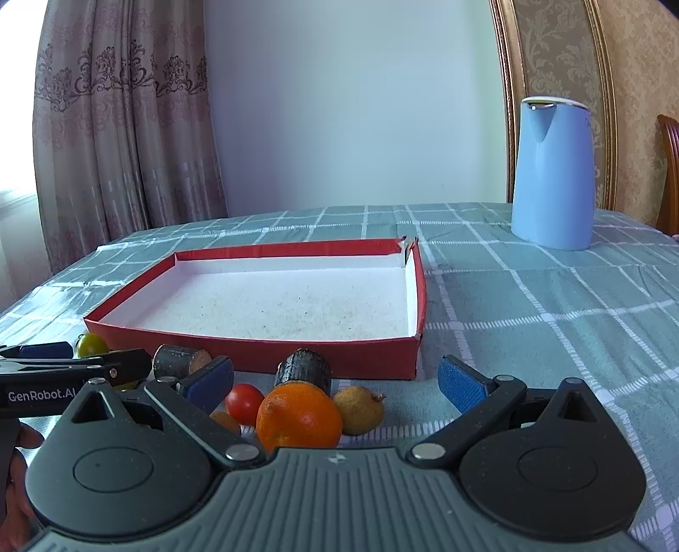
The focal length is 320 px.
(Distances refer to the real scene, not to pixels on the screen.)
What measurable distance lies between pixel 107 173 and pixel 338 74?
0.90 meters

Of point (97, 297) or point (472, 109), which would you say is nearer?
point (97, 297)

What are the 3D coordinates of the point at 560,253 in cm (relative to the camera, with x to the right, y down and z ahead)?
(32.5, -4.3, 37.5)

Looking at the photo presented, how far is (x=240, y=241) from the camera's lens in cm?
53.3

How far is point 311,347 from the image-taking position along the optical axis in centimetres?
20.0

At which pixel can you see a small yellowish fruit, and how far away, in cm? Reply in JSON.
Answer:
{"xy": [360, 408], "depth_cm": 16.1}

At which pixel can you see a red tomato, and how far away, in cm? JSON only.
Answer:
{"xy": [244, 403], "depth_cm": 17.2}

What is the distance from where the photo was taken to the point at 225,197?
141.7 cm

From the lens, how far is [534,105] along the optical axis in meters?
0.34

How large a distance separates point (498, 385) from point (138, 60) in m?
1.37

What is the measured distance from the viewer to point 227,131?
1264mm

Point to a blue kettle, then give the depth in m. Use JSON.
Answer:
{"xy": [551, 174], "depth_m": 0.365}

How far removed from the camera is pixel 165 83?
3.281 ft

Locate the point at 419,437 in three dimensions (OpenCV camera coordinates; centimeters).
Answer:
(4.6, 8.6, 15.8)

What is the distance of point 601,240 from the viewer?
407 mm

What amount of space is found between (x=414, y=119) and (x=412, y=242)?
85.5 cm

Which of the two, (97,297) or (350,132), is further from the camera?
(350,132)

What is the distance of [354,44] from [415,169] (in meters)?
0.54

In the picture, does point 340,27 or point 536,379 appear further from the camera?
point 340,27

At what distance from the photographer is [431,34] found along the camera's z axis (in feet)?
2.69
